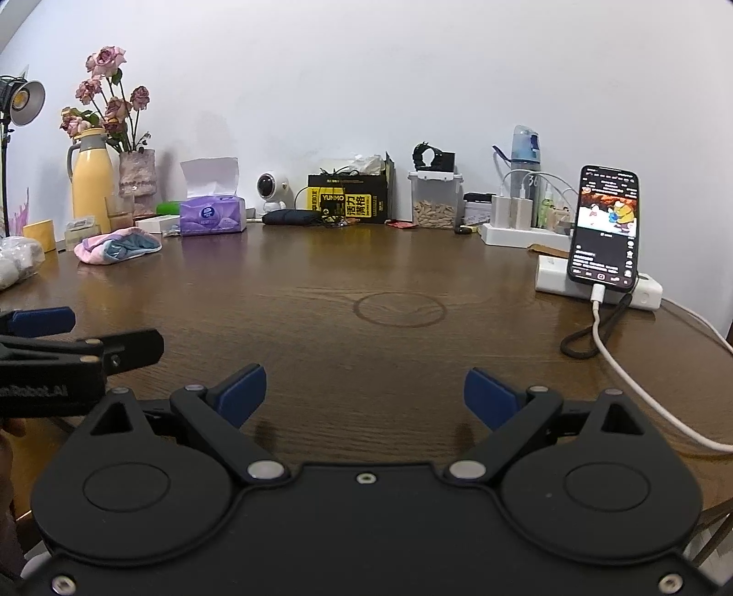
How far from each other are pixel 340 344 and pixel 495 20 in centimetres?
88.5

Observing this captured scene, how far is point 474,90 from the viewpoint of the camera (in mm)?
703

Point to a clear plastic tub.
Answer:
(435,197)

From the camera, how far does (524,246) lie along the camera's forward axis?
1.843ft

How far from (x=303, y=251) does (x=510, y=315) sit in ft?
1.063

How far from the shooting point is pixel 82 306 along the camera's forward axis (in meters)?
0.268

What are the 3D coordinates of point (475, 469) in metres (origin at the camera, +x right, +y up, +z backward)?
(0.020, -0.034, -0.055)

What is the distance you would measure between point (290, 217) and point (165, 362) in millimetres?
605

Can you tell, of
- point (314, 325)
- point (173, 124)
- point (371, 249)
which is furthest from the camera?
point (173, 124)

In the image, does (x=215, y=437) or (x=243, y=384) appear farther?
(x=243, y=384)

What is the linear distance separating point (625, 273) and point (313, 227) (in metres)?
0.591

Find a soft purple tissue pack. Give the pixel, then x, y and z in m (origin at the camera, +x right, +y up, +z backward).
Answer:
(211, 216), at (-0.318, 0.146, -0.640)

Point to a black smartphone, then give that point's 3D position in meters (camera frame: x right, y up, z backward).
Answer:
(605, 227), at (0.246, 0.062, -0.286)

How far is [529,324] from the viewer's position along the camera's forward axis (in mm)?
255

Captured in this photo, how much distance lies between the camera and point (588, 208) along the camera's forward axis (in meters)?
0.305

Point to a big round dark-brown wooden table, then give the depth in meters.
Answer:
[321, 275], 0.379 meters

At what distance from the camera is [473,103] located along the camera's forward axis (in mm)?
714

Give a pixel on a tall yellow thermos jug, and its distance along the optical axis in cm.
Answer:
(92,179), 67.6 cm

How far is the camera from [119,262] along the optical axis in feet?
1.447

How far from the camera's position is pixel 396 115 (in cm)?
77.0

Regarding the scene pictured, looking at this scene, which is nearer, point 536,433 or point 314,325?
point 536,433

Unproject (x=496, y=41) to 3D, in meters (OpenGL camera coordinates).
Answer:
(0.324, 0.612, -0.641)
